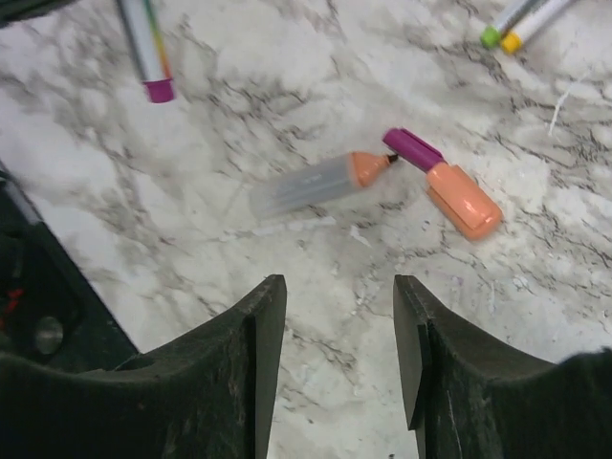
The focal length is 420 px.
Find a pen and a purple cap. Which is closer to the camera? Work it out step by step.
Pen: at (135, 24), depth ≈ 12.8 cm
Purple cap: at (400, 139), depth ≈ 24.5 cm
Compare the depths: 12.8 < 24.5
Closer to the camera: pen
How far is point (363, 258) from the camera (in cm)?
25.6
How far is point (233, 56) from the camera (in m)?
0.314
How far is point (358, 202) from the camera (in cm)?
26.2
